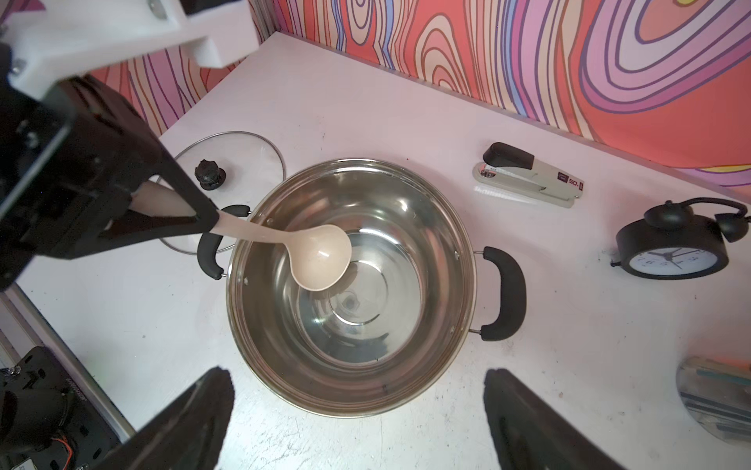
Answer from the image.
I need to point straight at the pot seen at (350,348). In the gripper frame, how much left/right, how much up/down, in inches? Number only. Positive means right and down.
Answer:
(-0.7, 7.8)
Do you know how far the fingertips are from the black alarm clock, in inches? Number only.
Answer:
16.2
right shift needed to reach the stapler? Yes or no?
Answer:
Yes.
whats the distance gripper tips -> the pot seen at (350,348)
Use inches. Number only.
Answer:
10.8
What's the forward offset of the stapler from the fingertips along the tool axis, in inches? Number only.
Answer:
13.5
